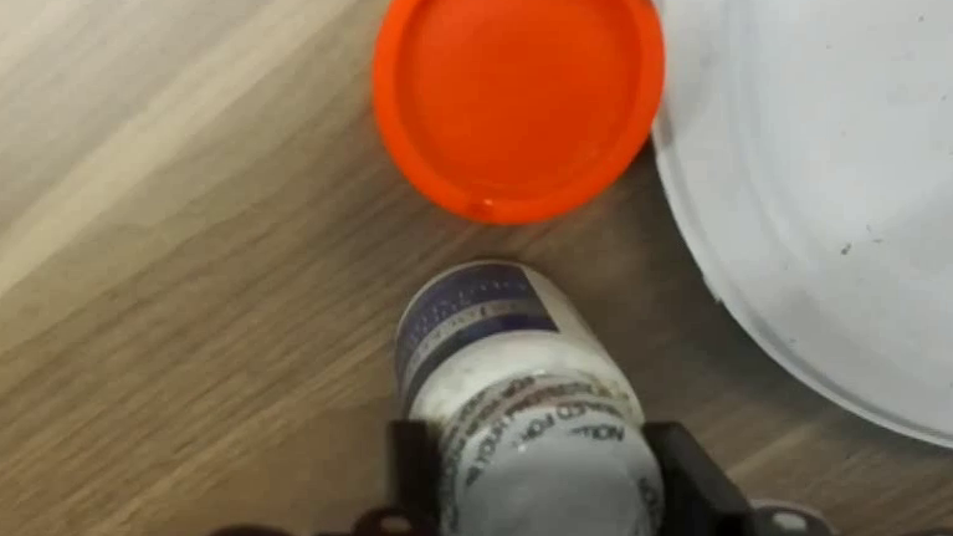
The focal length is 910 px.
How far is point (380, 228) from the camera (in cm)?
22.3
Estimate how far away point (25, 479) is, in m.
0.252
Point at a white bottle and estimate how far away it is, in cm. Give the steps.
Pixel: (549, 519)
Endpoints: (439, 461), (636, 399)
Apparent size = √((636 - 439)² + (461 - 399)²) = 207 px
Actual size ≈ 3.7 cm
Depth = focal length · actual size / apparent size = 910 · 3.7 / 207 = 16.3 cm
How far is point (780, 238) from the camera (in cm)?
20.9
